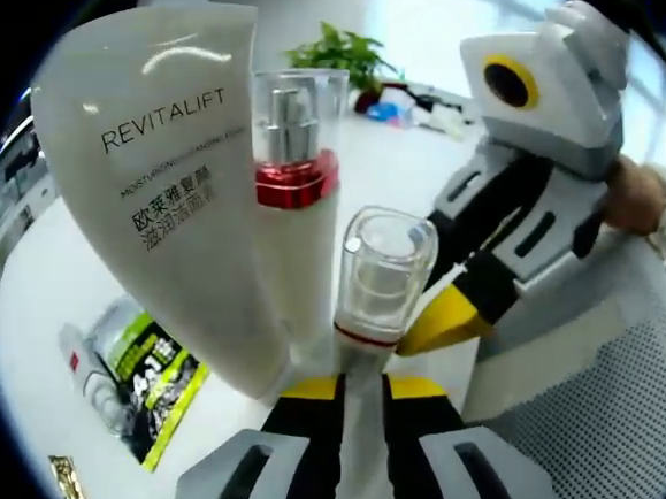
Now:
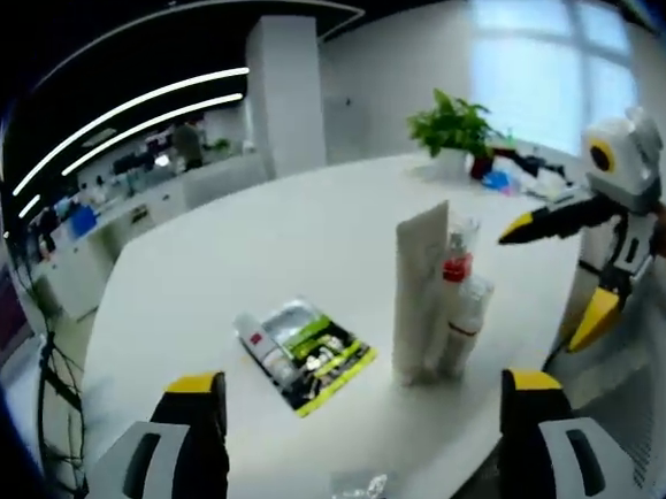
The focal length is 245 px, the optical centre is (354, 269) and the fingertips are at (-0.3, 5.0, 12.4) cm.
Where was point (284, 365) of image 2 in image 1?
[105, 397]
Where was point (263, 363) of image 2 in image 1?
[86, 398]
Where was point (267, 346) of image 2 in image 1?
[85, 371]
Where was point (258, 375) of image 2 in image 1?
[92, 414]
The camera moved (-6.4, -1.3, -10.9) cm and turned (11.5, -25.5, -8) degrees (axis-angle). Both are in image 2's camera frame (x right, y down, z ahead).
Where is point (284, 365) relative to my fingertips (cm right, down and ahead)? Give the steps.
Same point in image 1: (105, 397)
Lens distortion: too large to triangulate
Estimated depth ≈ 24.1 cm
Right of the camera ≈ -7.5 cm
Down from the camera ≈ 10.3 cm
Offset = (right, down, depth) - fingertips = (-7.5, 10.3, 24.1) - (-0.3, 5.0, 12.4) = (-7.2, 5.3, 11.7) cm
Between the fingers? no
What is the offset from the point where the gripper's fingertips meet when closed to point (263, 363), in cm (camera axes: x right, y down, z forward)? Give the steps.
Same point in image 1: (86, 398)
Lens distortion: too large to triangulate
Estimated depth ≈ 24.3 cm
Right of the camera ≈ -10.0 cm
Down from the camera ≈ 10.4 cm
Offset = (right, down, depth) - fingertips = (-10.0, 10.4, 24.3) - (-0.3, 5.0, 12.4) = (-9.7, 5.4, 11.9) cm
Between the fingers? no
